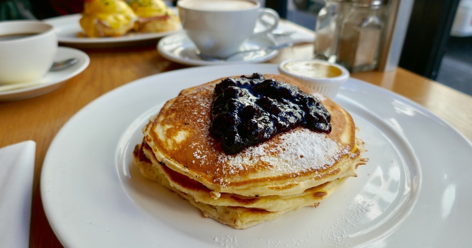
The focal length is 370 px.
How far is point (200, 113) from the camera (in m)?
0.280
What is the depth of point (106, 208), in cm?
23.4
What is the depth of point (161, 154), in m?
0.254
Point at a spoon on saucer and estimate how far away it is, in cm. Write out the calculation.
Position in the image: (245, 51)
Edge pixels: (202, 59), (292, 45)
Size in pixels = sqrt((292 - 202)**2 + (59 - 45)**2) = 91 px
Real size ~ 11.7 cm
Depth = focal length * real size / size in pixels = 370 * 11.7 / 91 = 47.6 cm
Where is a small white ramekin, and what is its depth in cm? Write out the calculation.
Position in the image: (316, 74)
Edge pixels: (278, 65), (345, 81)
Size in pixels = sqrt((345 - 278)**2 + (81 - 65)**2) = 69 px
Real size ~ 6.7 cm
Depth = focal length * real size / size in pixels = 370 * 6.7 / 69 = 35.9 cm
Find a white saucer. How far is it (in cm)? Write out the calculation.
Position in the image: (190, 57)
Edge pixels: (157, 49), (278, 52)
Size in pixels = sqrt((278 - 157)**2 + (52 - 49)**2) = 121 px
Real size ~ 15.5 cm
Depth = focal length * real size / size in pixels = 370 * 15.5 / 121 = 47.4 cm
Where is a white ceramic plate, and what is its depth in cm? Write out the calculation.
Position in the image: (74, 28)
Edge pixels: (44, 20), (179, 31)
Size in pixels = sqrt((179 - 44)**2 + (31 - 20)**2) = 135 px
Real size ~ 18.7 cm
Depth = focal length * real size / size in pixels = 370 * 18.7 / 135 = 51.3 cm
